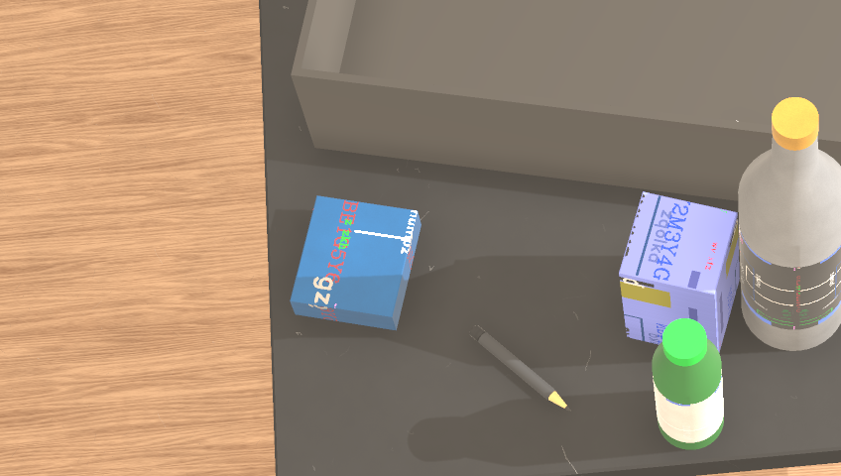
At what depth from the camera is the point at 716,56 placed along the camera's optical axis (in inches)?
86.39

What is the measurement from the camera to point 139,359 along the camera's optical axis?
298.2cm

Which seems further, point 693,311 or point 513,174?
point 513,174

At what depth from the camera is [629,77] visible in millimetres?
2195

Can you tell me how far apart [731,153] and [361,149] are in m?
0.295

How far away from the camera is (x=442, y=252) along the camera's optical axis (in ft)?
7.069

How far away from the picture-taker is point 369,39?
223.5cm

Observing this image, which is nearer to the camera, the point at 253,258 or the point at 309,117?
the point at 309,117

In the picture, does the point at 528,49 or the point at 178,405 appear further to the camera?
the point at 178,405

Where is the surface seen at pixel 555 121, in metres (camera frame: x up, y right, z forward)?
(0.085, 0.098, 2.081)

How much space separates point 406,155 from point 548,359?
0.200 meters

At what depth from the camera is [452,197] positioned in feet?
7.128

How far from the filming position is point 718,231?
78.99 inches

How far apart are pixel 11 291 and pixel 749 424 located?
1.176m

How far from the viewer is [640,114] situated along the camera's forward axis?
6.725 ft

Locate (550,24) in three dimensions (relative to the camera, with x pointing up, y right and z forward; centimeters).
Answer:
(16.6, 10.1, 222.2)

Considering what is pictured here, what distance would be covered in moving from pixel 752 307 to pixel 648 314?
0.075m

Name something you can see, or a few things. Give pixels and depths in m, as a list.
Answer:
- bottle [688, 386]: 1.964 m
